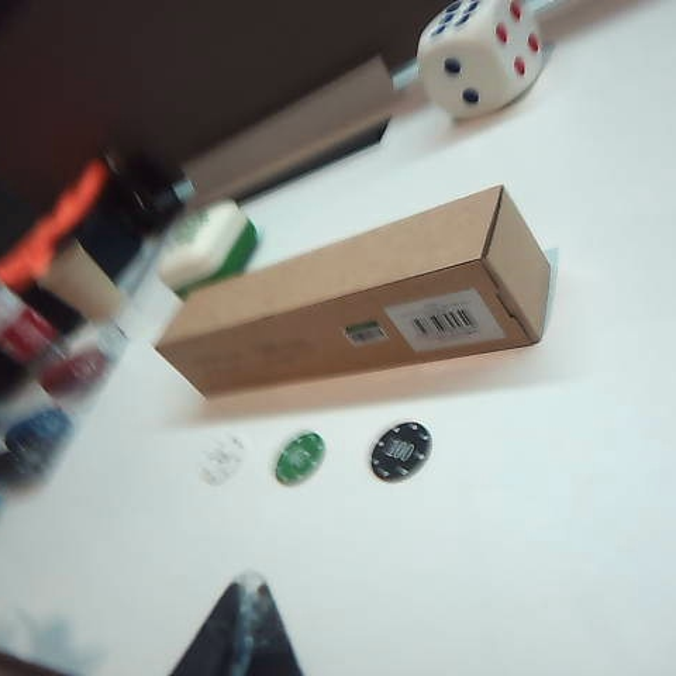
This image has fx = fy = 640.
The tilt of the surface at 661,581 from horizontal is 0°.
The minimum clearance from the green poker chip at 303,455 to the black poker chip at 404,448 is 1.6 inches.
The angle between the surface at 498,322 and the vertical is 2°.
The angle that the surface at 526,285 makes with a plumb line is 1°.
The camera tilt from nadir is 59°.
